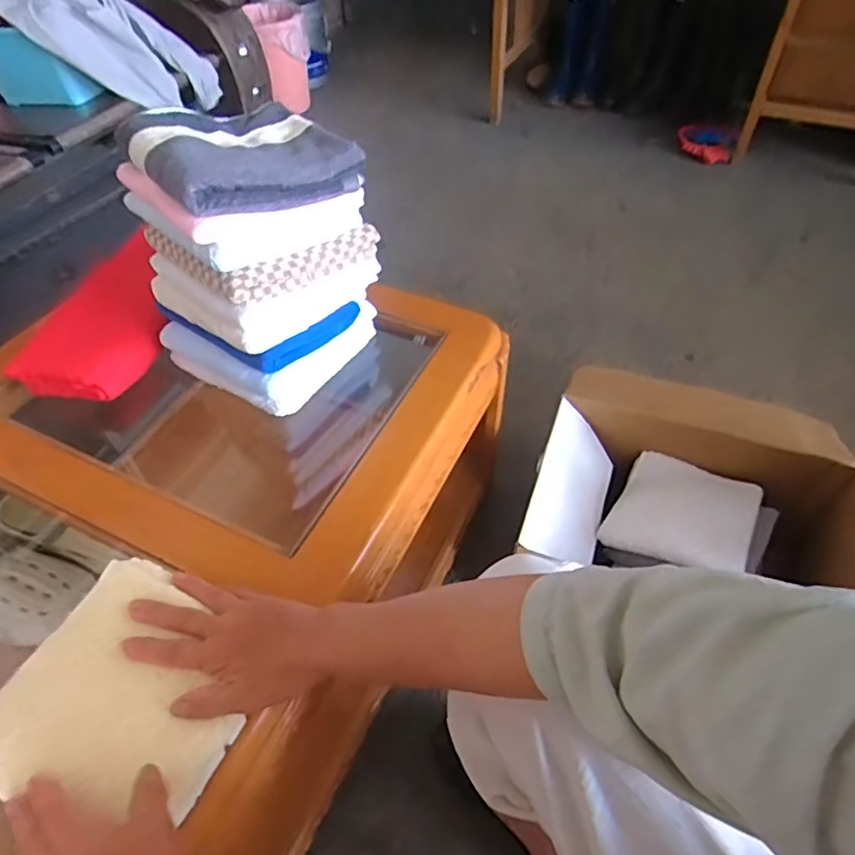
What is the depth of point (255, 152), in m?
0.539
